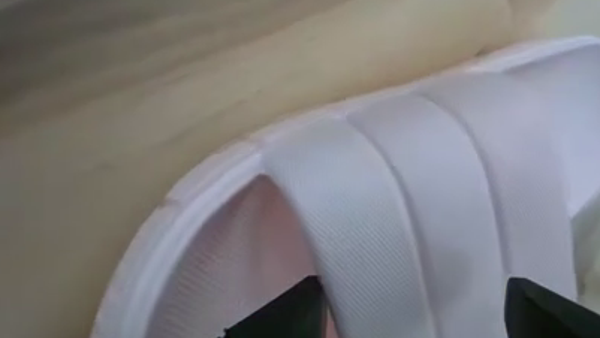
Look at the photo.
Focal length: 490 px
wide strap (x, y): (413, 223)
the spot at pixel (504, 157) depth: 0.117m.
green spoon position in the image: Not visible.
